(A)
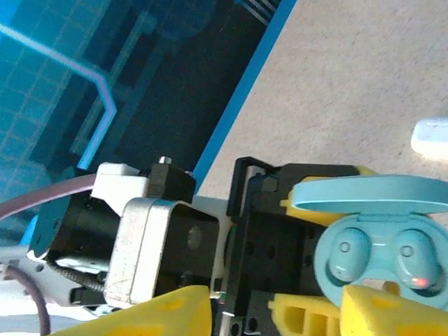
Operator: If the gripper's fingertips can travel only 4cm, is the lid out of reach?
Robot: yes
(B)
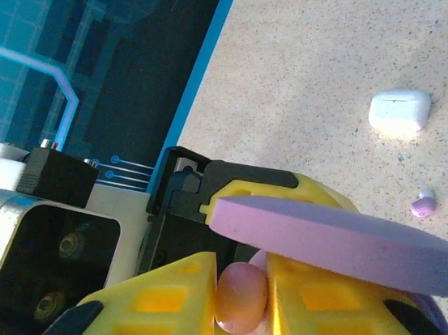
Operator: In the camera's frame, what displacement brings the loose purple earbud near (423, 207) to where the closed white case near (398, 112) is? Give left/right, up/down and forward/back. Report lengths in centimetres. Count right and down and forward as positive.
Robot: -0.7, -9.2, 3.0
